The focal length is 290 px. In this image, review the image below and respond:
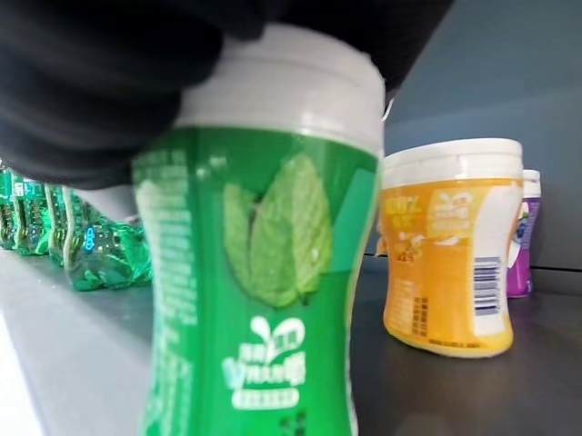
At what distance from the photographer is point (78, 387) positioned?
10.8 cm

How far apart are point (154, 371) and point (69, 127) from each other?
5.0cm

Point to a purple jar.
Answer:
(520,235)

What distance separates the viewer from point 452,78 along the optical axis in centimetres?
34.3

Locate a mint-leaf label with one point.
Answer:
(265, 273)

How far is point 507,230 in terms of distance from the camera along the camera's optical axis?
0.131 metres

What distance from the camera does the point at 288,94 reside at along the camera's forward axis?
50 mm

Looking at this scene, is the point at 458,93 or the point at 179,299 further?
the point at 458,93

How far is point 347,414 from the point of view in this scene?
0.230ft

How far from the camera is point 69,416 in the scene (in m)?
0.092

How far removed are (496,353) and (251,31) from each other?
16.1 centimetres

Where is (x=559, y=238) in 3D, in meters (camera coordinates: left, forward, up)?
(-0.255, 0.258, -0.006)

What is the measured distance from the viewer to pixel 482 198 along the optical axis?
0.412ft

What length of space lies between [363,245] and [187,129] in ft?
0.152

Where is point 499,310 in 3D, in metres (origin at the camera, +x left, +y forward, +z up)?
(-0.104, 0.135, -0.037)

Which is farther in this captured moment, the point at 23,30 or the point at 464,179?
the point at 464,179

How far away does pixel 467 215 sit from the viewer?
0.419 ft

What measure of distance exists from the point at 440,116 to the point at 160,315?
1.313 ft

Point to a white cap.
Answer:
(453, 161)

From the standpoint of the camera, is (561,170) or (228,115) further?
(561,170)
